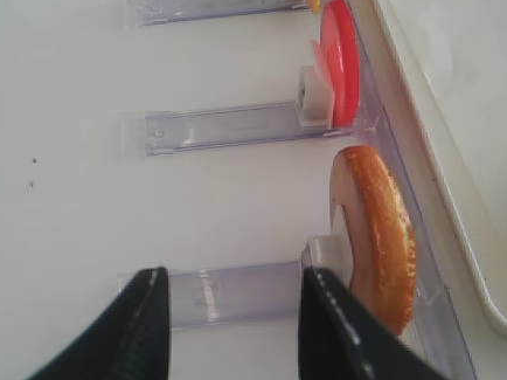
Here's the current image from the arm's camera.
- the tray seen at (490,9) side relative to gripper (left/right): right
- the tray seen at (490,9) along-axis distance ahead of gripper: 0.372 m
